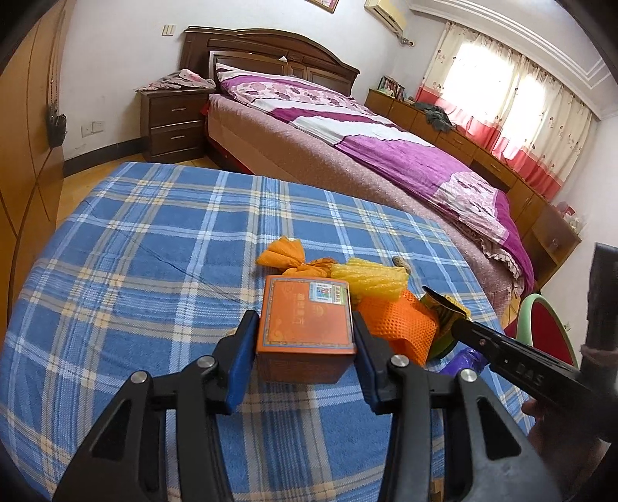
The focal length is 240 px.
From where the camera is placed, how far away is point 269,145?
0.99 meters

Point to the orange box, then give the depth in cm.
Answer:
[307, 324], 10.2 cm

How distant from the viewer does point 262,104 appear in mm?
1123

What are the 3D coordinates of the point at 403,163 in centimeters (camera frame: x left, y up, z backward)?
(-35.6, 33.7, -76.9)

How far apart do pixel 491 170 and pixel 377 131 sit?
196.4 cm

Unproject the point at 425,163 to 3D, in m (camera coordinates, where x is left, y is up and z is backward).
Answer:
(-0.596, 0.458, -1.018)

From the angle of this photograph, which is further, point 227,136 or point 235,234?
point 227,136

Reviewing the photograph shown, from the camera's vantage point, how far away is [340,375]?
111 millimetres

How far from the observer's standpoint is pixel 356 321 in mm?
106

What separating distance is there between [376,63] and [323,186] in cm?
297.8

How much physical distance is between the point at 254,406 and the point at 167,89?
1.62m

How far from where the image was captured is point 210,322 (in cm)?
15.6

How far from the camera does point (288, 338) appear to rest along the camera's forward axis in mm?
97

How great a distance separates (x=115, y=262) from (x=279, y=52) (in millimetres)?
2223

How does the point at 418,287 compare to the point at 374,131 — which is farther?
the point at 374,131

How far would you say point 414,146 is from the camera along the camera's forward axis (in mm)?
1332

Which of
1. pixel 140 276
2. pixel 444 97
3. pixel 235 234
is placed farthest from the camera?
pixel 444 97

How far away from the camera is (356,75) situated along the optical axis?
89.58 inches
